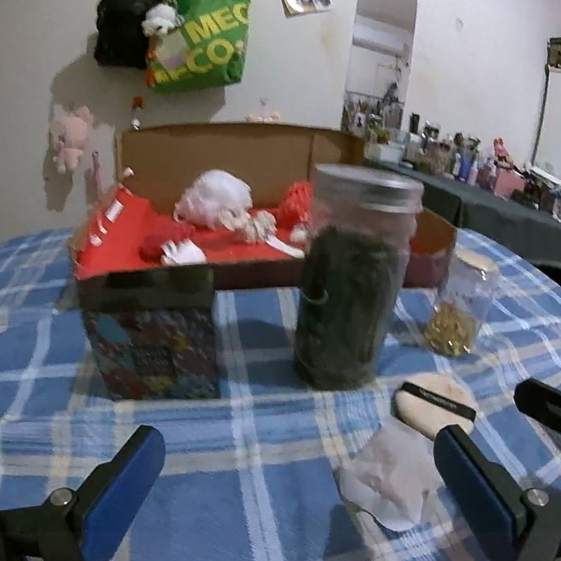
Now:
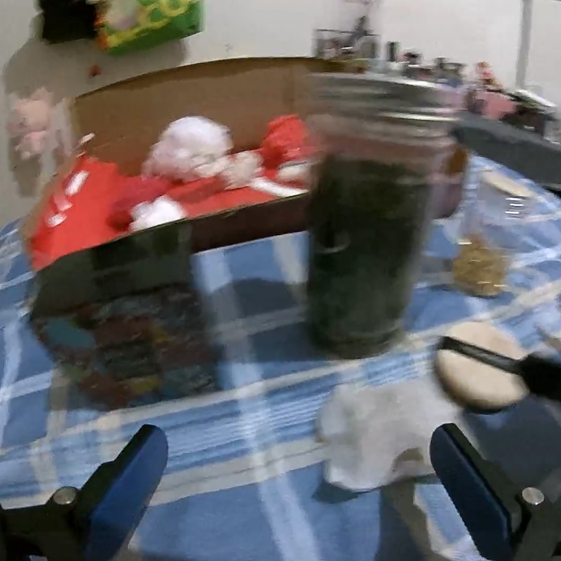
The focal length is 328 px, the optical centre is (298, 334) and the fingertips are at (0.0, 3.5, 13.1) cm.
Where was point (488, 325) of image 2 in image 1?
[448, 377]
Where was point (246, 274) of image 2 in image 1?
[250, 316]
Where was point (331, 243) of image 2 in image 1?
[317, 296]
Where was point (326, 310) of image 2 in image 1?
[309, 349]
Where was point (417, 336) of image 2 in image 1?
[383, 380]
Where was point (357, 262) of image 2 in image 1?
[338, 314]
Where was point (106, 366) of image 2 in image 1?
[134, 361]
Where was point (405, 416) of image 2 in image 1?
[363, 437]
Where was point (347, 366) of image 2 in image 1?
[321, 395]
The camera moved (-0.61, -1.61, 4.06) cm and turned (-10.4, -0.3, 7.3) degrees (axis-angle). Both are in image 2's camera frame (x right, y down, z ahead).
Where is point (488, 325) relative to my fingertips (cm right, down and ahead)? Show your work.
Same point in image 1: (448, 377)
Lens distortion: too large to triangulate
Depth by eye ≈ 16.3 cm
Right of the camera ≈ 10.7 cm
Down from the camera ≈ -0.5 cm
From the fingertips = (right, down, depth) - fingertips = (10.7, -0.5, 16.3) - (0.0, 3.5, 13.1) = (10.7, -4.0, 3.2) cm
Between the fingers? no
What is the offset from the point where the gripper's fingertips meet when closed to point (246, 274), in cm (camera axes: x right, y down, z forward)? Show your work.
Same point in image 1: (250, 316)
Lens distortion: too large to triangulate
Depth by eye ≈ 19.8 cm
Right of the camera = (x - centre x) · depth / focal length = (246 - 298) · 19.8 / 328 = -3.1 cm
Down from the camera = (y - centre y) · depth / focal length = (274 - 334) · 19.8 / 328 = -3.6 cm
From the fingertips = (right, down, depth) - fingertips = (-3.1, -3.6, 19.8) - (0.0, 3.5, 13.1) = (-3.1, -7.1, 6.7) cm
Between the fingers? no
